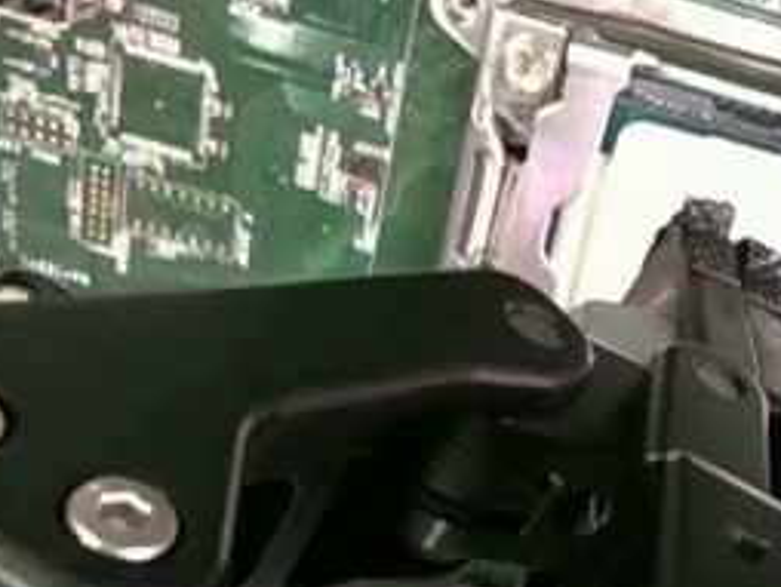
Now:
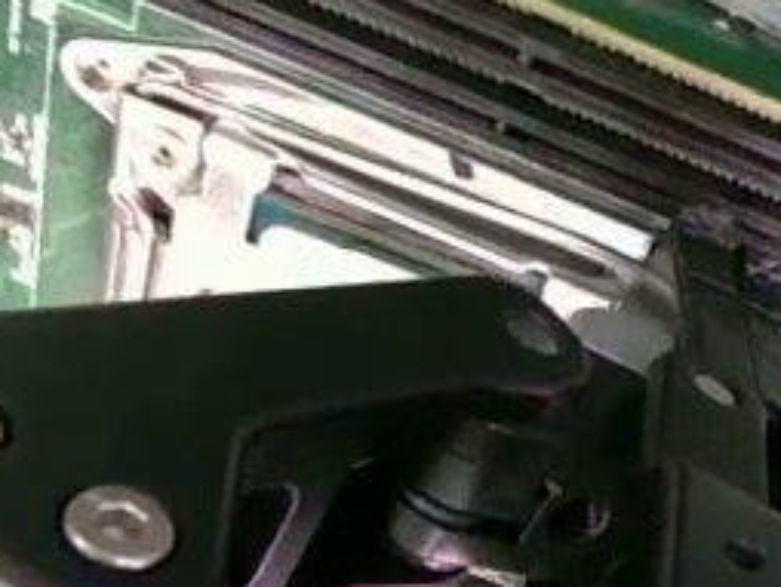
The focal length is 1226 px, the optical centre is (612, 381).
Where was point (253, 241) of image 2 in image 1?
[608, 148]
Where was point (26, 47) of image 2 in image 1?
out of view
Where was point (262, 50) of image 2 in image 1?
out of view
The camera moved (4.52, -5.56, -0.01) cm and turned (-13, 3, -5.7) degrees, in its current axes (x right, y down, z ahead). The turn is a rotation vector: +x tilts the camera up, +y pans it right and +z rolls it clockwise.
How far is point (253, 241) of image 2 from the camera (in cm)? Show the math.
Match in image 1: (608, 148)
Lens distortion: small
With the camera's turn undone = (608, 148) rotated by (13, -3, 5.7) degrees = (580, -161)
Disparity in y = -161 − 241 = -402 px
Pixels from centre = -161 − 381 = -542 px
Depth = (focal length × move down − pixels from centre × move ahead) / disparity = (1226 × (-5.56) − (-542) × (-0.01)) / (-402) = (-6816.56 − 5.42) / (-402) = -6821.98 / (-402) = 17.0 cm
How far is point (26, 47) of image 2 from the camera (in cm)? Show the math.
Match in image 1: out of view, so can't triangulate
Depth by eye ≈ 16.3 cm
